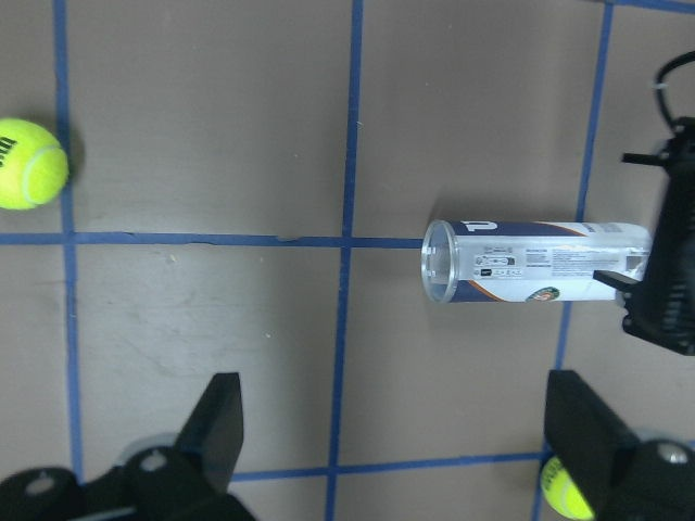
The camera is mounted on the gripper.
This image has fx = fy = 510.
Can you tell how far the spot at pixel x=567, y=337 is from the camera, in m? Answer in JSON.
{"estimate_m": 0.54}
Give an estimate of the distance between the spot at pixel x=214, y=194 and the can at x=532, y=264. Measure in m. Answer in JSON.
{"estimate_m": 0.28}
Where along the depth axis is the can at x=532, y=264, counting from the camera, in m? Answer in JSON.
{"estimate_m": 0.44}
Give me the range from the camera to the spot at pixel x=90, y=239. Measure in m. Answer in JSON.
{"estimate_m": 0.43}
